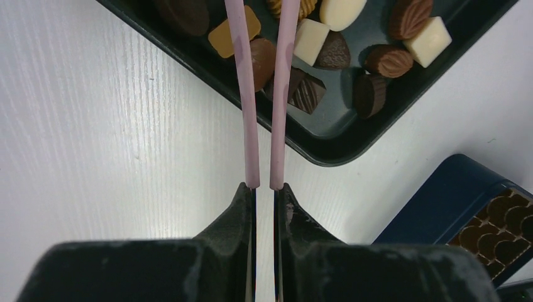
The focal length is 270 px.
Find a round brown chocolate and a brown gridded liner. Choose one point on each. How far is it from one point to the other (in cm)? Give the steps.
Round brown chocolate: pixel (369, 85), depth ≈ 20.6 cm
Brown gridded liner: pixel (494, 236), depth ≈ 32.9 cm
Gap in the image plane ≈ 25.2 cm
Depth gap = 32.9 - 20.6 = 12.3 cm
Straight-line distance = √(gap in the image plane² + depth gap²) = √(25.2² + 12.3²) = 28.0 cm
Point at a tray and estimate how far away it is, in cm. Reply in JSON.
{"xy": [328, 135], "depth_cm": 24.0}
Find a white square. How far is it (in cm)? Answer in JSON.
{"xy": [430, 42], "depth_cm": 20.3}
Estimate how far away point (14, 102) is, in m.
0.167
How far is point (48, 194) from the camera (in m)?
0.201
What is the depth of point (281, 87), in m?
0.115
